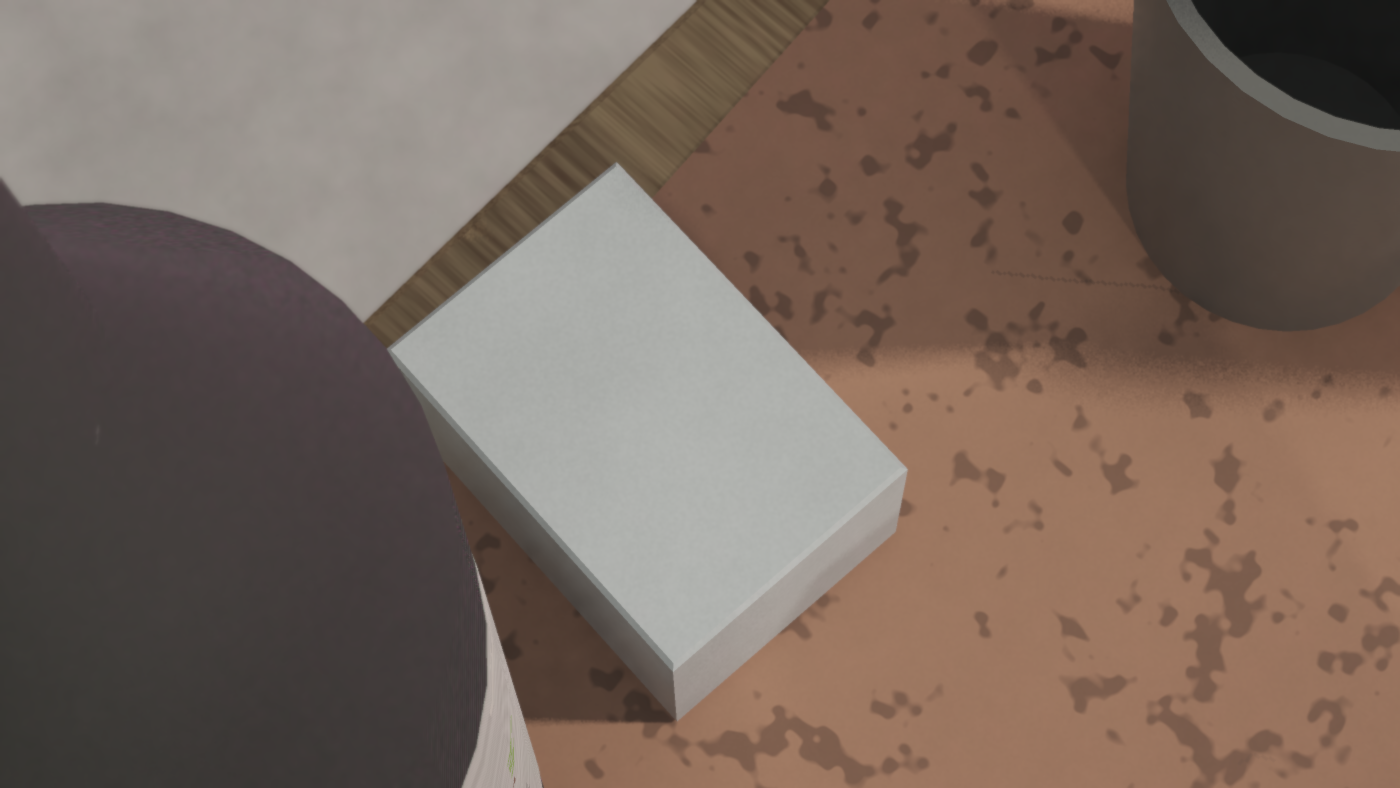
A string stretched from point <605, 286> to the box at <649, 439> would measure 2.5 cm.
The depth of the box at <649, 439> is 44.2 cm.
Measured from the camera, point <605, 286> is 45.0 cm away.
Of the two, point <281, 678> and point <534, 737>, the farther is point <534, 737>.
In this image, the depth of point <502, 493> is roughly 44.9 cm.
